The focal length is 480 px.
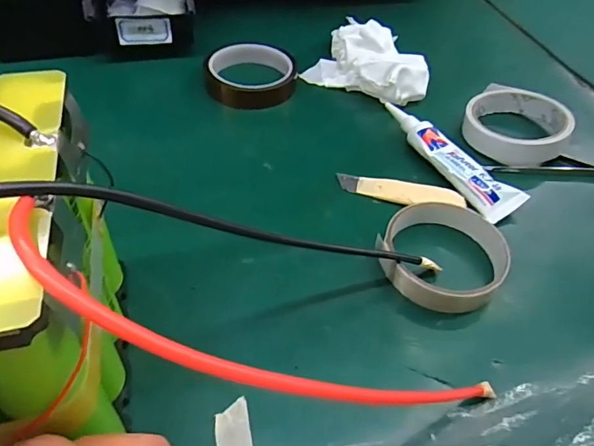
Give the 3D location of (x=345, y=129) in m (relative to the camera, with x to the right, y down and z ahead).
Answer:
(0.045, -0.088, 0.452)

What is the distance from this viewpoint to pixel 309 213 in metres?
0.361

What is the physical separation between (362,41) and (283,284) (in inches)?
11.14

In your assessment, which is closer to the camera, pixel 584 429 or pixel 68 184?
pixel 68 184

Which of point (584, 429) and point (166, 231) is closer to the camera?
point (584, 429)

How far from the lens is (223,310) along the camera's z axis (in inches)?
12.01

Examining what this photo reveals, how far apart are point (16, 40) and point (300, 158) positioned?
329 mm

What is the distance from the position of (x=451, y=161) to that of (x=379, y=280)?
5.08 inches

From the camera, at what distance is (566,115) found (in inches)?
16.30

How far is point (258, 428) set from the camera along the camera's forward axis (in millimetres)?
257

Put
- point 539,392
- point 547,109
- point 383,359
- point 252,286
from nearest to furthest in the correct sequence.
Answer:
1. point 539,392
2. point 383,359
3. point 252,286
4. point 547,109

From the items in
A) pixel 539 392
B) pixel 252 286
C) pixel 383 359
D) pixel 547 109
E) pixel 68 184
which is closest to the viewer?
pixel 68 184

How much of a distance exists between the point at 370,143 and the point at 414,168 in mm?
50

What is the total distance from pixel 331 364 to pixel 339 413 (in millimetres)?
30

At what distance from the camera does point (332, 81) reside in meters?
0.481

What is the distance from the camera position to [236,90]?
465 mm

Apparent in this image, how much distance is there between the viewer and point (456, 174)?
0.384m

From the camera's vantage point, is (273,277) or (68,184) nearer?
(68,184)

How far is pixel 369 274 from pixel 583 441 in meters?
0.151

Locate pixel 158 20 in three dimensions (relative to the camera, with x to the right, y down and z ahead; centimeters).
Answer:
(-13.8, -20.2, 47.8)

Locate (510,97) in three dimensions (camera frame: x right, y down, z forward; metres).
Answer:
(0.201, -0.118, 0.451)

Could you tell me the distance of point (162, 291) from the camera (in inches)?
12.17

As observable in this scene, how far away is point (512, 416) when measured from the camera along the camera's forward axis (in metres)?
0.250
